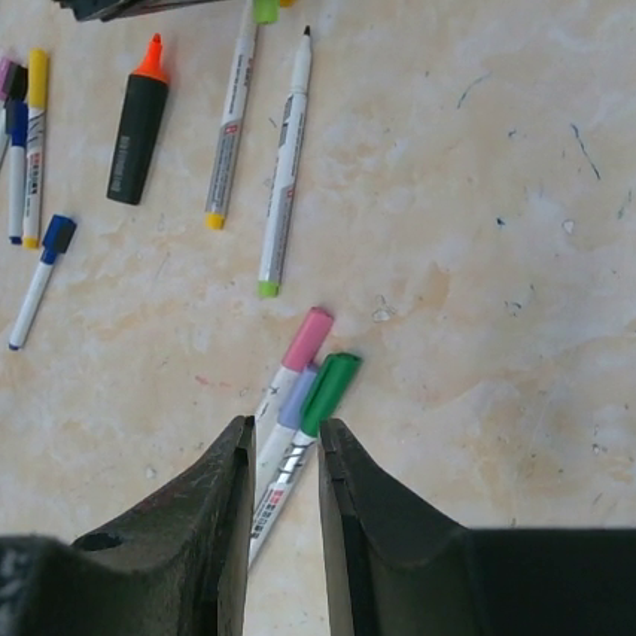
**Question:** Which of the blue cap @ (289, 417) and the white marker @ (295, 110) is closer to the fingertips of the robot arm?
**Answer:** blue cap

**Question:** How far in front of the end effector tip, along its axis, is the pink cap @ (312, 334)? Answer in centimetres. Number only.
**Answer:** 9.9

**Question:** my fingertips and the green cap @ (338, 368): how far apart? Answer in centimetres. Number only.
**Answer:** 11.4

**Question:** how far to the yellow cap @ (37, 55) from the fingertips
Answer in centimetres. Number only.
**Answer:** 38.9

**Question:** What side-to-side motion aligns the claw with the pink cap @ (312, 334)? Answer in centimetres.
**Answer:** 0.8 to the right

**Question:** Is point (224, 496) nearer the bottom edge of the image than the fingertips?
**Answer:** yes

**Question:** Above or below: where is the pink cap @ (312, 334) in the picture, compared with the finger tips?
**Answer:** above

